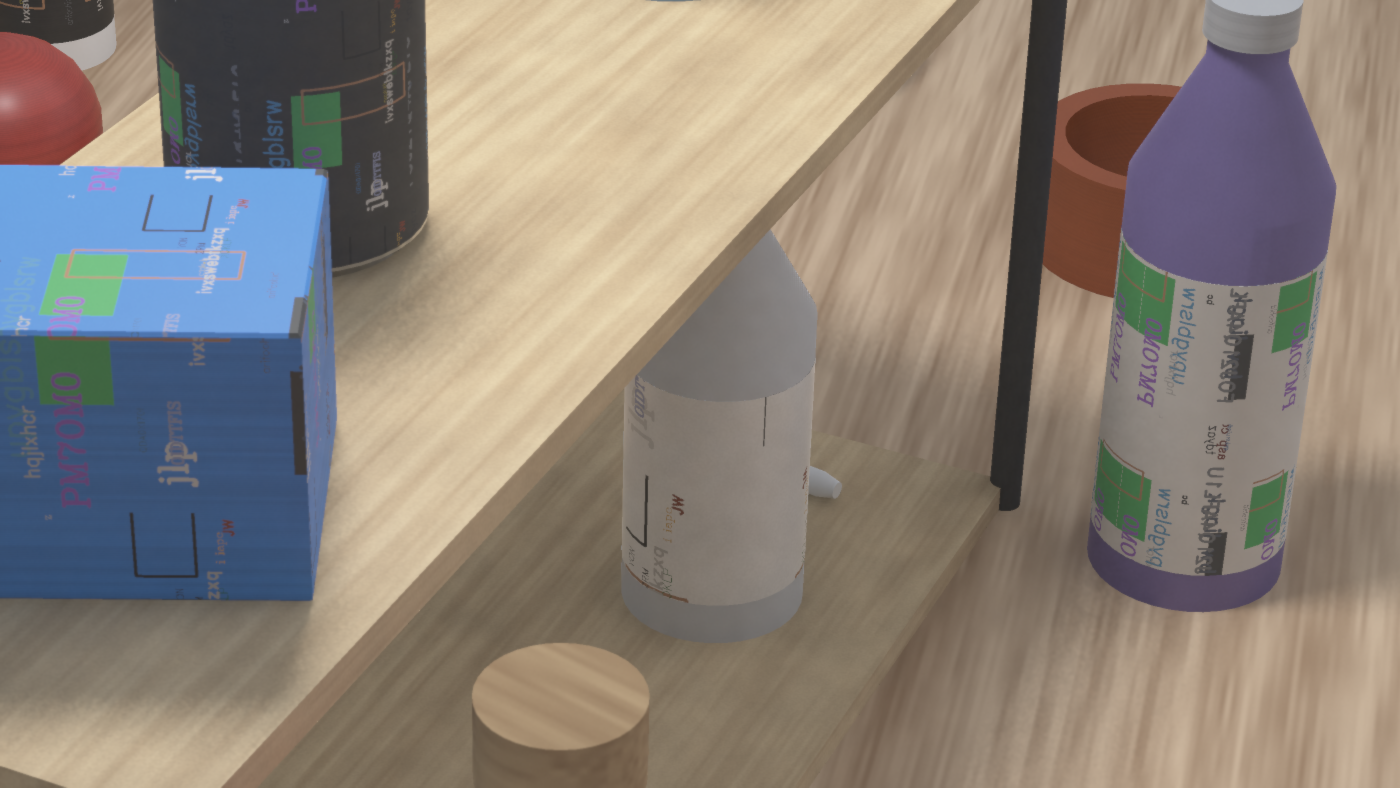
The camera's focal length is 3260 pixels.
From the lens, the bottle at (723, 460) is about 40.3 inches away.
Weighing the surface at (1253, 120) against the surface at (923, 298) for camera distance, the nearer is the surface at (1253, 120).
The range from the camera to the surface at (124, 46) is 56.9 inches.
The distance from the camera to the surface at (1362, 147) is 54.9 inches.
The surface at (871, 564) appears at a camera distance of 43.3 inches.
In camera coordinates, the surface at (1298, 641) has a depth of 42.7 inches.
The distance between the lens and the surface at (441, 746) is 39.7 inches.
